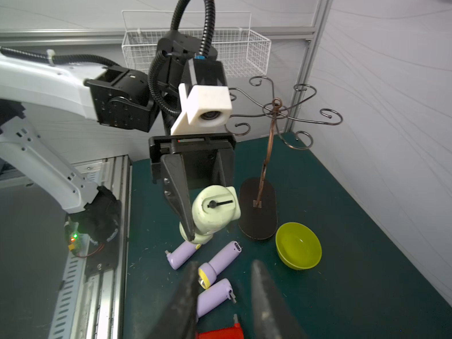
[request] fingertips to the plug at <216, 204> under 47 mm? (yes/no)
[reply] no
